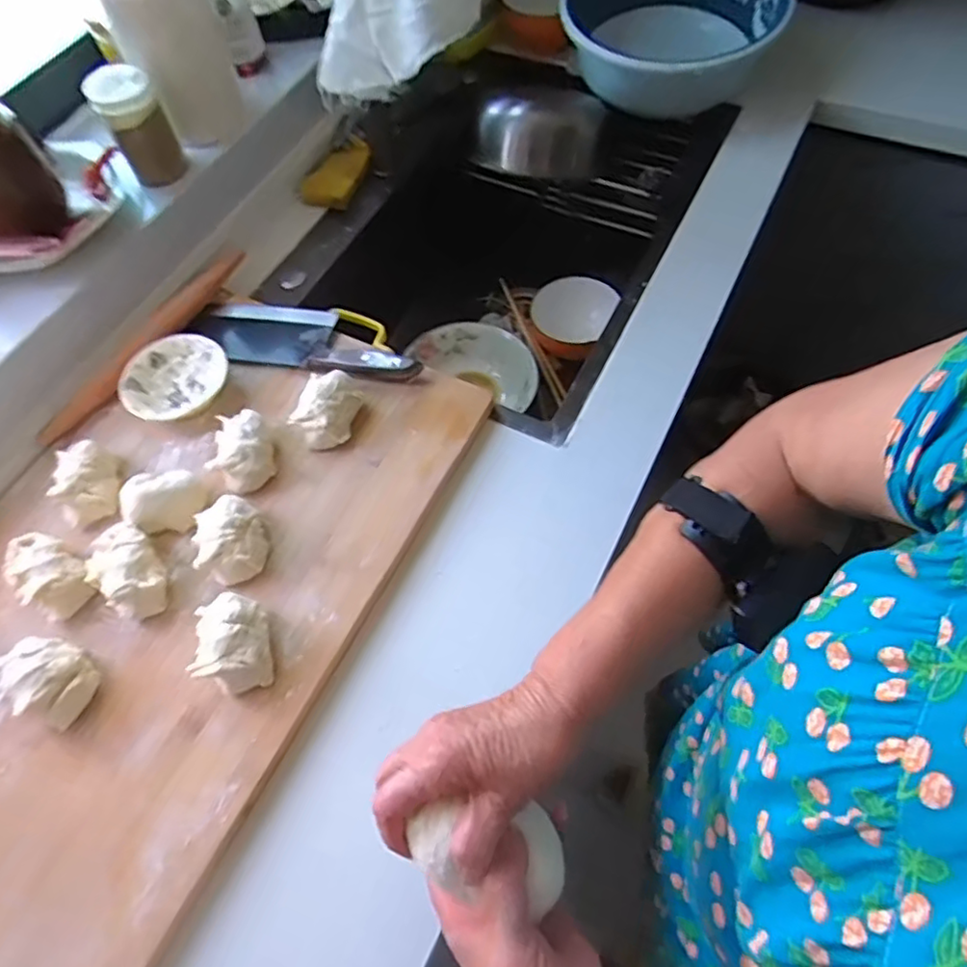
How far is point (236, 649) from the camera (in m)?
0.515
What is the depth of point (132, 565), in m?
0.556
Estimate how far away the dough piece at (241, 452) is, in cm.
63.2
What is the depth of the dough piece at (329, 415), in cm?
65.2
